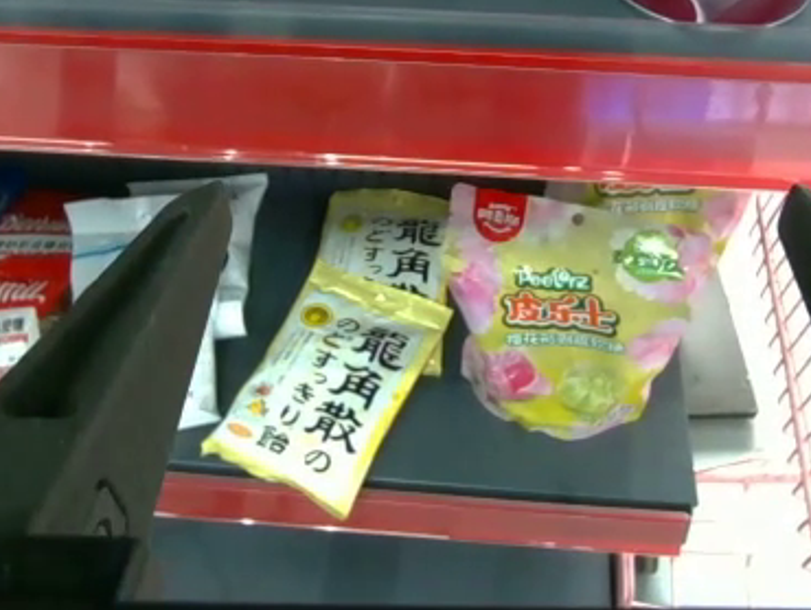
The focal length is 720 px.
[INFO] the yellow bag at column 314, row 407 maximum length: 7.1 inches
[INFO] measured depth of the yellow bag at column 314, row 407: 22.1 inches
